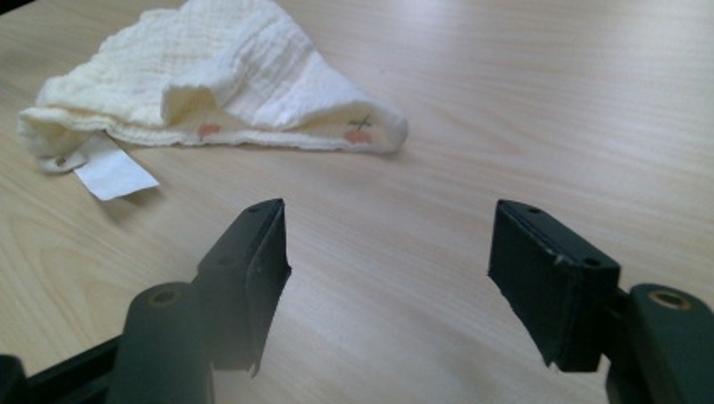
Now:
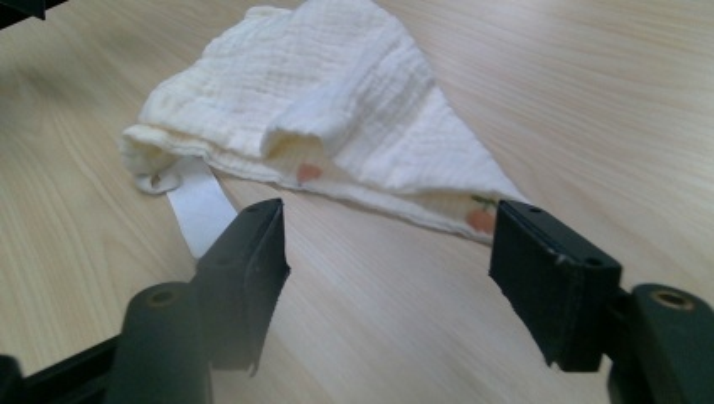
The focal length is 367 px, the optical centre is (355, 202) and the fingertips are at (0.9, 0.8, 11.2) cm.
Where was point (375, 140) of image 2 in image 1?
[263, 93]
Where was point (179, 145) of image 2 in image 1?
[80, 121]
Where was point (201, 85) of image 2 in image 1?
[100, 74]
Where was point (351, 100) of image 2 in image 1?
[235, 59]
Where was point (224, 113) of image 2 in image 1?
[126, 95]
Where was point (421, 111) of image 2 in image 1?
[303, 70]
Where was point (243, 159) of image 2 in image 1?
[147, 129]
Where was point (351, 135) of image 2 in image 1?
[240, 89]
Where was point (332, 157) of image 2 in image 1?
[224, 107]
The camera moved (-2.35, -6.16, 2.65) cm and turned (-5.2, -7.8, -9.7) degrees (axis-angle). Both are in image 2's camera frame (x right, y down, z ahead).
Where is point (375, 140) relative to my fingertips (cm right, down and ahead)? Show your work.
Match in image 1: (263, 93)
Lens distortion: small
Without the rotation = (263, 93) rotated by (5.2, 7.8, 9.7) degrees = (335, 48)
Parallax in y = 48 - 140 = -92 px
Pixels from centre = 48 - 202 = -154 px
Depth = (focal length × move down - pixels from centre × move ahead) / parallax = (367 × (-6.16) - (-154) × 2.65) / (-92) = (-2260.72 - (-408.1)) / (-92) = -1852.62 / (-92) = 20.1 cm
Right of the camera = (x - centre x) × depth / focal length = (375 - 355) × 20.1 / 367 = 1.1 cm
Down from the camera = (y - centre y) × depth / focal length = (140 - 202) × 20.1 / 367 = -3.4 cm
Offset = (right, down, depth) - fingertips = (1.1, -3.4, 20.1) - (0.9, 0.8, 11.2) = (0.2, -4.2, 8.9) cm
Between the fingers? no
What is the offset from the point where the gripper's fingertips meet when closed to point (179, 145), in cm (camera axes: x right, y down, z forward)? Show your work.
Match in image 1: (80, 121)
Lens distortion: small
Without the rotation = (80, 121) rotated by (5.2, 7.8, 9.7) degrees = (163, 55)
Parallax in y = 55 - 145 = -90 px
Pixels from centre = 55 - 202 = -147 px
Depth = (focal length × move down - pixels from centre × move ahead) / parallax = (367 × (-6.16) - (-147) × 2.65) / (-90) = (-2260.72 - (-389.55)) / (-90) = -1871.17 / (-90) = 20.8 cm
Right of the camera = (x - centre x) × depth / focal length = (179 - 355) × 20.8 / 367 = -10.0 cm
Down from the camera = (y - centre y) × depth / focal length = (145 - 202) × 20.8 / 367 = -3.2 cm
Offset = (right, down, depth) - fingertips = (-10.0, -3.2, 20.8) - (0.9, 0.8, 11.2) = (-10.9, -4.0, 9.6) cm
Between the fingers? no
